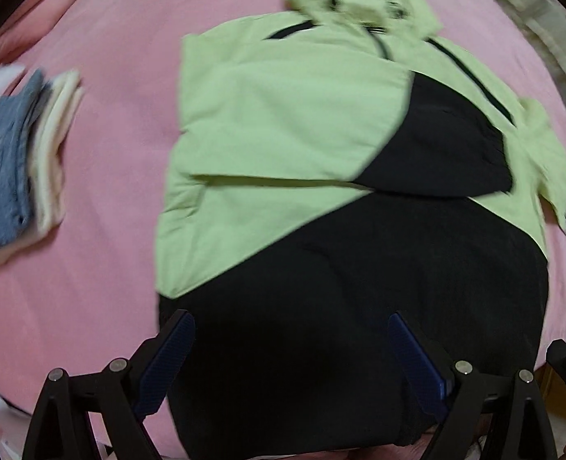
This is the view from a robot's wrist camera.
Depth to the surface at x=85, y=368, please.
8.5 inches, roughly.
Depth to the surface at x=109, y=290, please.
9.0 inches, roughly.
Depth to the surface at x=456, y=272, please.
8.5 inches, roughly.
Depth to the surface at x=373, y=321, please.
8.6 inches, roughly.
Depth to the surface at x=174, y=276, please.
8.8 inches, roughly.
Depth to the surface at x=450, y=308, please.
8.4 inches, roughly.
